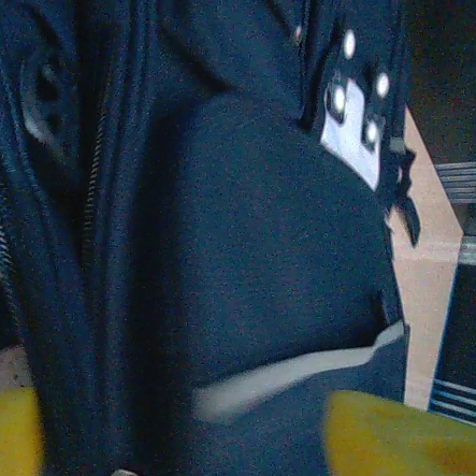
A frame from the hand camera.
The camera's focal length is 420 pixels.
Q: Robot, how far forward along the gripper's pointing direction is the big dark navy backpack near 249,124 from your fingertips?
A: 117 mm ahead.
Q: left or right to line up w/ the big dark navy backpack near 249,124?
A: Right, judging by the image.
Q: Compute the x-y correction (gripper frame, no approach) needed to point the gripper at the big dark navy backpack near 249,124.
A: You'd move 27 mm to the right and 42 mm up.
